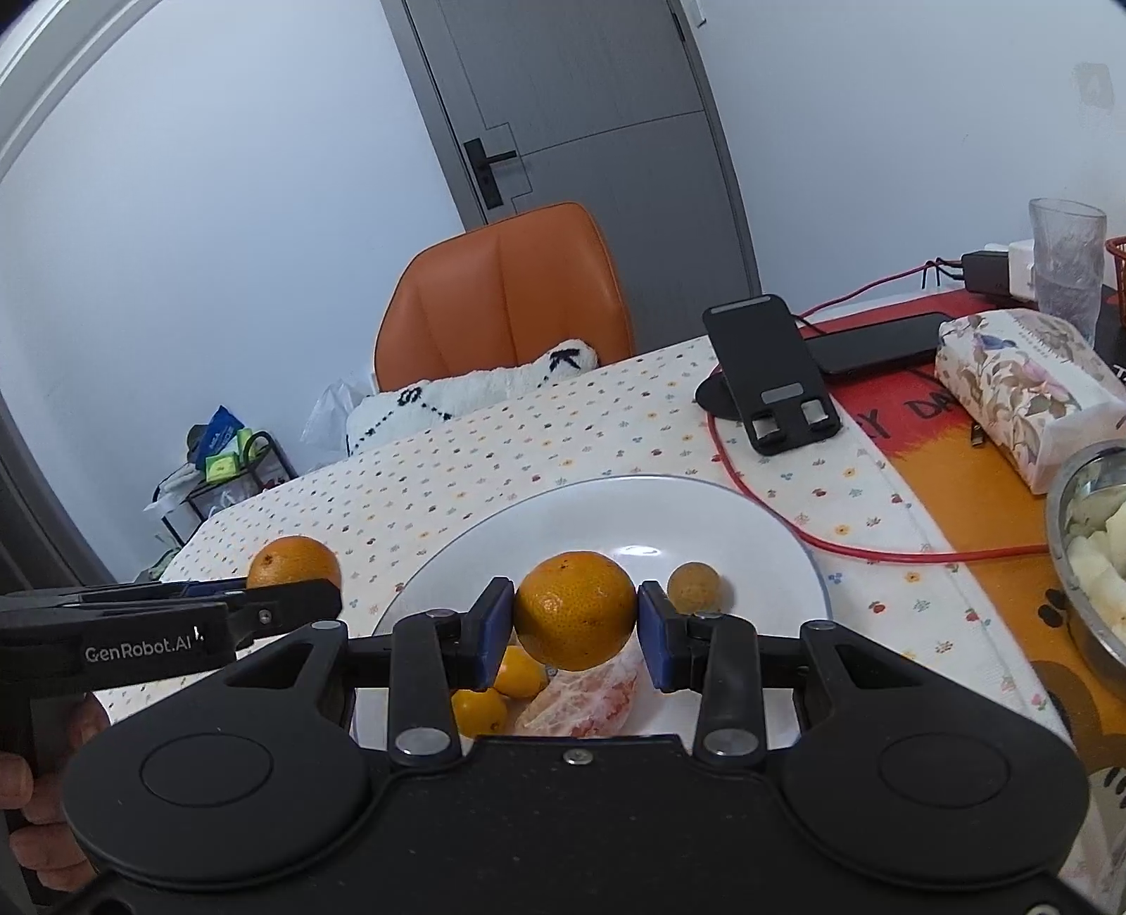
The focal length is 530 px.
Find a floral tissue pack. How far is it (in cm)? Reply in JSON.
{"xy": [1022, 369], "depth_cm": 21.6}
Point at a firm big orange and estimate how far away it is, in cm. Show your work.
Pixel: (576, 604)
Endpoints: (574, 552), (574, 670)
Size in pixels = 670 - 552 = 118 px
Physical size ≈ 3.1 cm
Depth = focal length * physical size / size in pixels = 530 * 3.1 / 118 = 13.9 cm
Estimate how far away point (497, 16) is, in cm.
116.0
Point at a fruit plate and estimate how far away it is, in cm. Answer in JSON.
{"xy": [654, 526], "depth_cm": 26.5}
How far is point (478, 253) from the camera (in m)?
0.809
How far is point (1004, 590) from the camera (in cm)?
17.9
